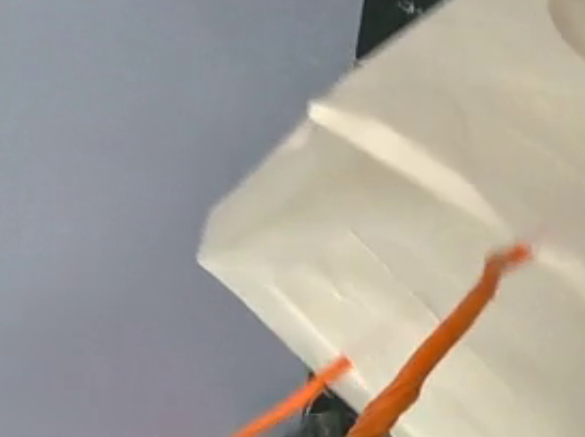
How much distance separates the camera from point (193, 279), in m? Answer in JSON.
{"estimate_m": 0.64}
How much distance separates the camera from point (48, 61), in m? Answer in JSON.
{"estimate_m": 0.54}
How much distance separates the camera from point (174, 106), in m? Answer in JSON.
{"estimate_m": 0.60}
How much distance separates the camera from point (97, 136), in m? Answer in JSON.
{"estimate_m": 0.57}
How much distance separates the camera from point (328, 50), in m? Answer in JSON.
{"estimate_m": 0.68}
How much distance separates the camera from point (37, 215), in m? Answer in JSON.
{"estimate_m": 0.55}
